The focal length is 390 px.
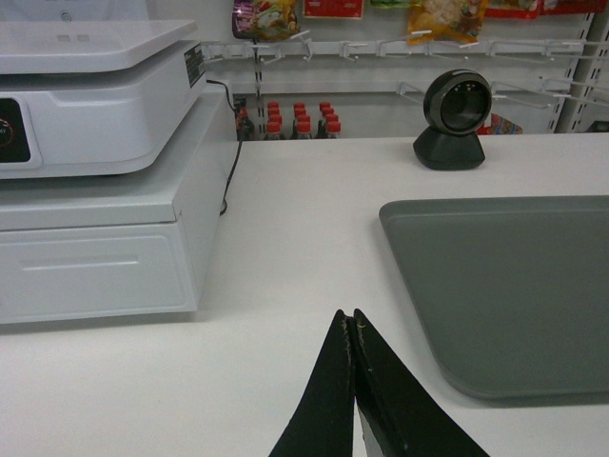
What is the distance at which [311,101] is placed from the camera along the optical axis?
3.575ft

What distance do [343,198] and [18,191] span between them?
1.114 ft

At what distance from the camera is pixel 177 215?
0.858 feet

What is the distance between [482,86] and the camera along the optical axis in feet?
1.723

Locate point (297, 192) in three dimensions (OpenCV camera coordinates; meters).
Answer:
(-0.019, -0.058, 0.515)

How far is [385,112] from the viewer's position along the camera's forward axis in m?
1.124

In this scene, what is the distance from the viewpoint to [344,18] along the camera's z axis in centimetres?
97.9

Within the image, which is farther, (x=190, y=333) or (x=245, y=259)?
(x=245, y=259)

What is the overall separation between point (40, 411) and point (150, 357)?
7.1 centimetres

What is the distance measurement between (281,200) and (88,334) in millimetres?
268

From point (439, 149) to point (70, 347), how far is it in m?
0.505

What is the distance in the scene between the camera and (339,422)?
0.212 ft

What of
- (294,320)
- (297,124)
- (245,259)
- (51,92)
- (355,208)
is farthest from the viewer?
(297,124)

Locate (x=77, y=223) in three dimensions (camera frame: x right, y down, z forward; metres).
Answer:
(-0.154, -0.008, 0.252)

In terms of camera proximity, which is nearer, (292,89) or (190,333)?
(190,333)

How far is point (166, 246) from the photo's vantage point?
0.880 ft

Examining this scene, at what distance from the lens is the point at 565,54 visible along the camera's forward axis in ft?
3.470
